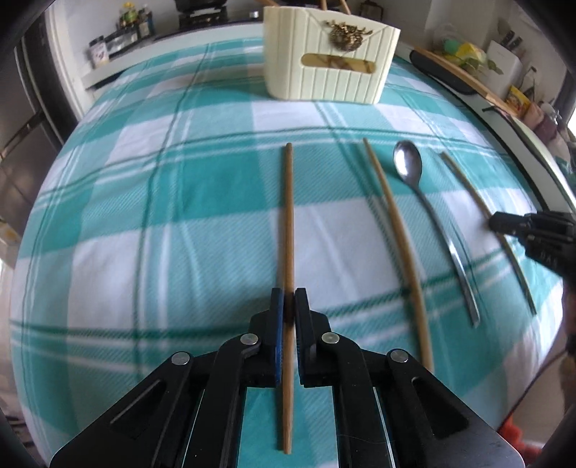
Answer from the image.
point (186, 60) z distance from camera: 357 millimetres
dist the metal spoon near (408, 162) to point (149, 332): 244 millimetres
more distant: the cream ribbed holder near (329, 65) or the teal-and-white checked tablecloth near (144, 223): The cream ribbed holder
